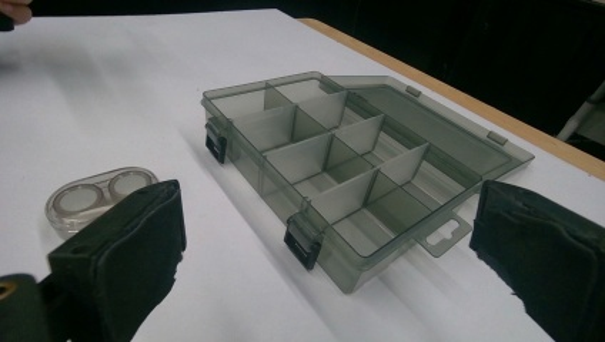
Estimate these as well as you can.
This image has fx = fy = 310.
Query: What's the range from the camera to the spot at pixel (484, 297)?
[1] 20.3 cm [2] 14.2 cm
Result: [1]
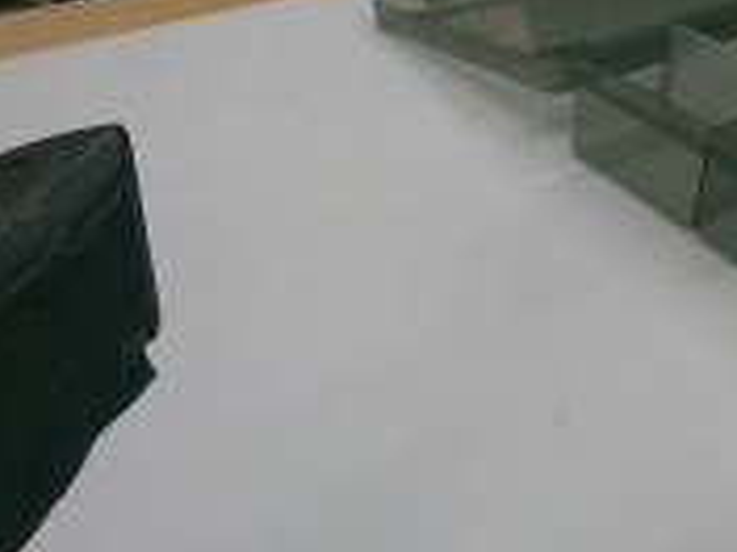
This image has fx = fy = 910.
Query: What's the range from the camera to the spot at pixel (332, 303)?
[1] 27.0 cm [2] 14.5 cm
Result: [1]
